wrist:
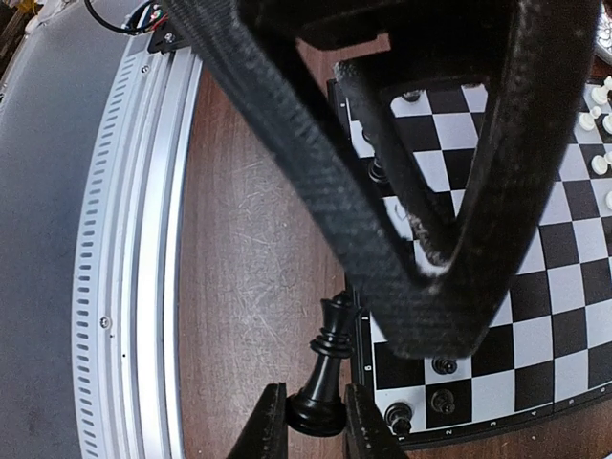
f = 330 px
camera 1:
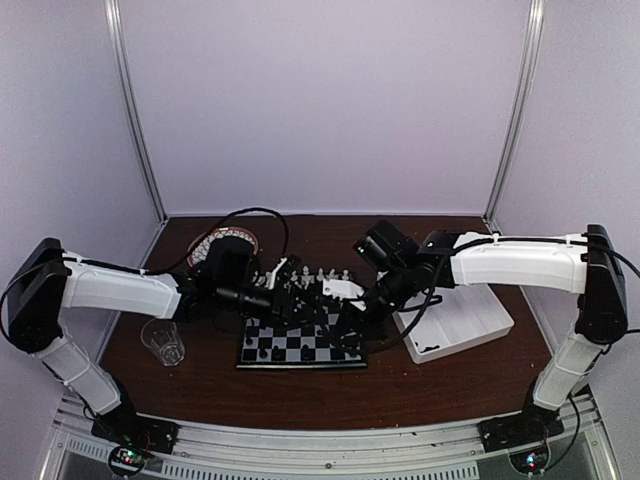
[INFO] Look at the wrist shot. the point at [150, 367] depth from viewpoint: 22.8 cm.
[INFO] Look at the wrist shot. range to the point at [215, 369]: 22.1 cm.
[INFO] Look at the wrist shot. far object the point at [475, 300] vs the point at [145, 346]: The point at [145, 346].
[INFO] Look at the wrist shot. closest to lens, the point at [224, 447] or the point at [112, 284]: The point at [224, 447].
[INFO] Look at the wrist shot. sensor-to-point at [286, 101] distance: 4.2 cm.
